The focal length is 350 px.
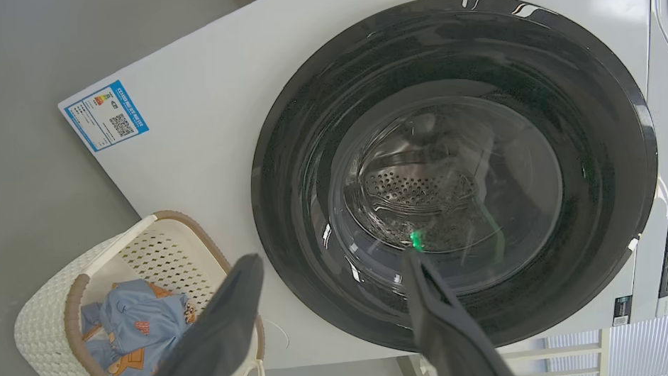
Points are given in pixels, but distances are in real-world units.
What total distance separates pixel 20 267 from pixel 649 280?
80.1 cm

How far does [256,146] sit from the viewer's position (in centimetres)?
43.3

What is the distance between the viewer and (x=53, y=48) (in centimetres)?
48.6

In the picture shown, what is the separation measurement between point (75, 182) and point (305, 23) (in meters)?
0.37

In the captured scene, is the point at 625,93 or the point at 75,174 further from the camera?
the point at 75,174

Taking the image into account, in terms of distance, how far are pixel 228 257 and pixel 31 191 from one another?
0.26 metres

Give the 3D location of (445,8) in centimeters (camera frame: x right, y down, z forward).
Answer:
(10.0, -15.9, 31.4)

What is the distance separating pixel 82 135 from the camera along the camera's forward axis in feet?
1.52

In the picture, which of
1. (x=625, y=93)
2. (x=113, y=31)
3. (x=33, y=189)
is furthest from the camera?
(x=113, y=31)

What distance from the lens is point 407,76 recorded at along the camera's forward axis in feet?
1.17

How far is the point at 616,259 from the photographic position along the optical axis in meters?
0.41

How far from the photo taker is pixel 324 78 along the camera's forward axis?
360 millimetres

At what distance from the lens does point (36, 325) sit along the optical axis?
337mm

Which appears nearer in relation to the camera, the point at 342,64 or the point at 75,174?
the point at 342,64

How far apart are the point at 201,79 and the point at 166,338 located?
32.2 centimetres

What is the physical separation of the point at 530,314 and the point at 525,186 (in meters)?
0.18

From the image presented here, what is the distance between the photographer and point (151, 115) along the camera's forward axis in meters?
0.43

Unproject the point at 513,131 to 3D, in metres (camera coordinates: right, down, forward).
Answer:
(0.207, -0.064, 0.401)

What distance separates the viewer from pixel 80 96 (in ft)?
1.44

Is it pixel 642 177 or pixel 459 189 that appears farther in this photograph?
pixel 459 189

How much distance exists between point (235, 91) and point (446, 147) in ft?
0.88

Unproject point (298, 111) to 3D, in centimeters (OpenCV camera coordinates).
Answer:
(-3.8, -8.0, 38.0)

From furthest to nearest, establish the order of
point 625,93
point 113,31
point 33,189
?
1. point 113,31
2. point 33,189
3. point 625,93
